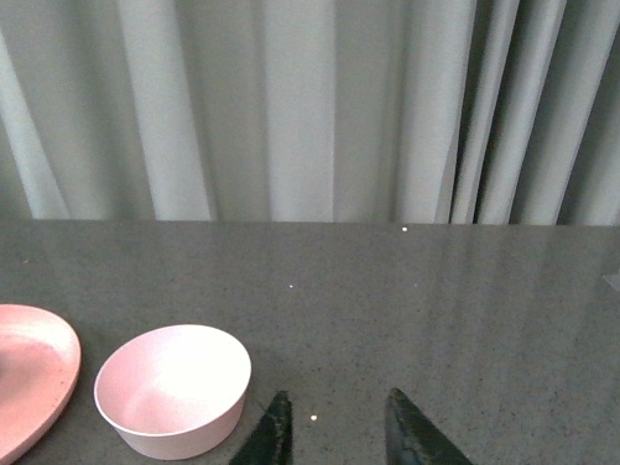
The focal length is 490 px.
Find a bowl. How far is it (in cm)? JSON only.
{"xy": [171, 392], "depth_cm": 42.7}
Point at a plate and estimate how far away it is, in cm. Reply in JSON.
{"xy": [20, 405], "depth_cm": 41.4}
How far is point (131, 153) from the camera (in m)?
0.707
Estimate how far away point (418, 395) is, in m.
0.429
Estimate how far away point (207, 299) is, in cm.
55.6
